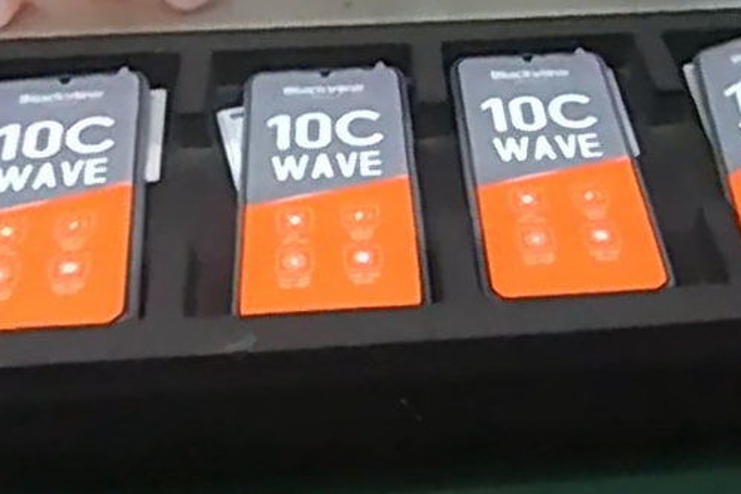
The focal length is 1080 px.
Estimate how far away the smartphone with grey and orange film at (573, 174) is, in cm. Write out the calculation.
Edge pixels: (533, 56), (581, 296)
Real size ≈ 11.3 cm
Apparent size = √((581 − 533)² + (296 − 56)²) = 245 px
Depth = focal length × real size ÷ apparent size = 1080 × 11.3 ÷ 245 = 49.8 cm
